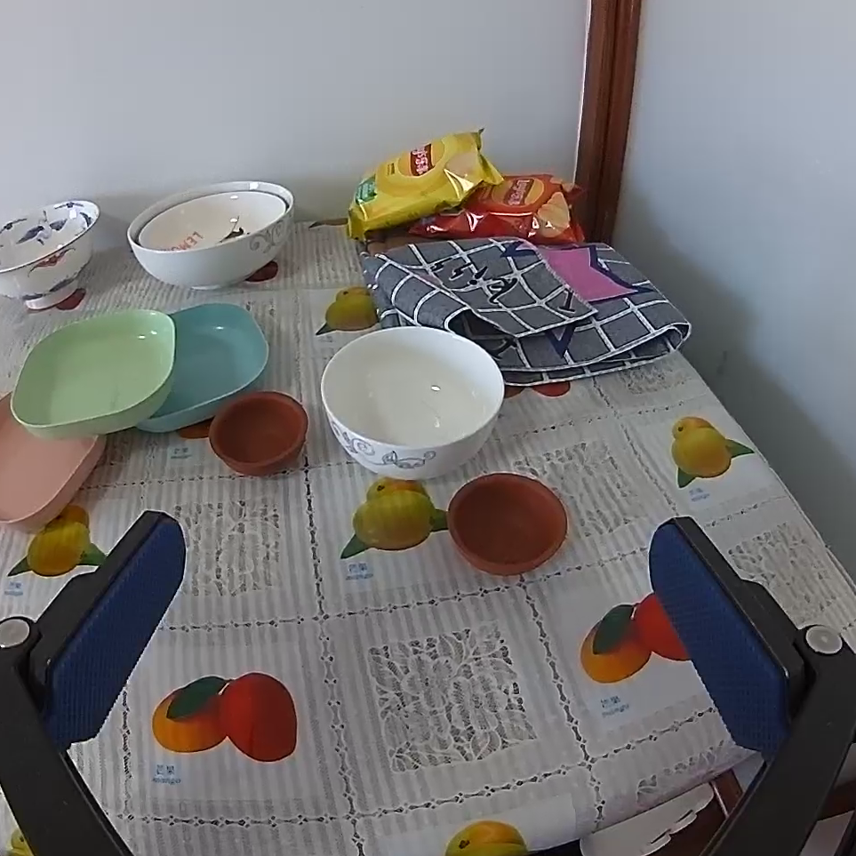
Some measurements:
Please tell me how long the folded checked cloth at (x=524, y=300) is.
~275 mm

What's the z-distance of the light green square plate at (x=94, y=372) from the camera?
~405 mm

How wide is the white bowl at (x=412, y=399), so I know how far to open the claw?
~121 mm

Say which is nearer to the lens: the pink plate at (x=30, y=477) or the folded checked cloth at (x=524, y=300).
the pink plate

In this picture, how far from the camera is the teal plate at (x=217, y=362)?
~468 mm

